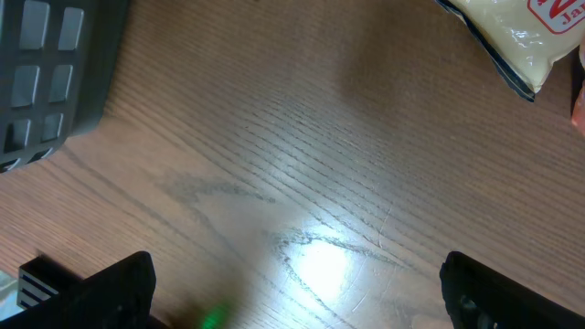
forward TCP travel left to the packet located at (528, 31) (metres): 0.07
the packet located at (528, 31) vert. offset from the gripper axis, wrist cam (metres): up: 0.07
sideways move to the packet located at (528, 31) (metres): right: 0.11
